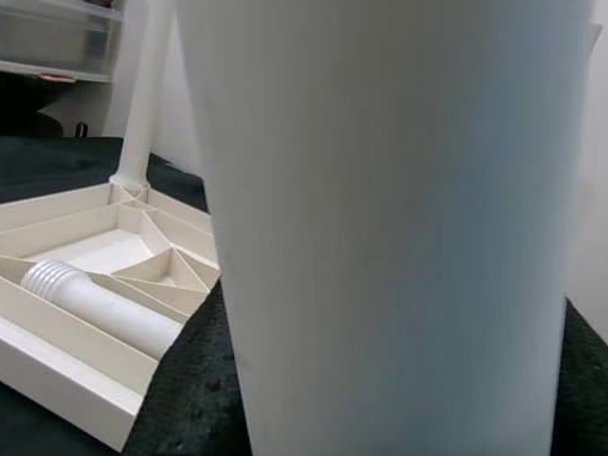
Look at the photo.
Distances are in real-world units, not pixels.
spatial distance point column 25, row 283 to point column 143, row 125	33.2 centimetres
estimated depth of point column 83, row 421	32.7 centimetres
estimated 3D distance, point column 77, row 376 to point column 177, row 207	35.2 centimetres
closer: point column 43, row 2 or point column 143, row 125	point column 143, row 125
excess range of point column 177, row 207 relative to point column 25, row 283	26.4 centimetres
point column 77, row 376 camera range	32.8 centimetres
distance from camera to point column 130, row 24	92.3 centimetres
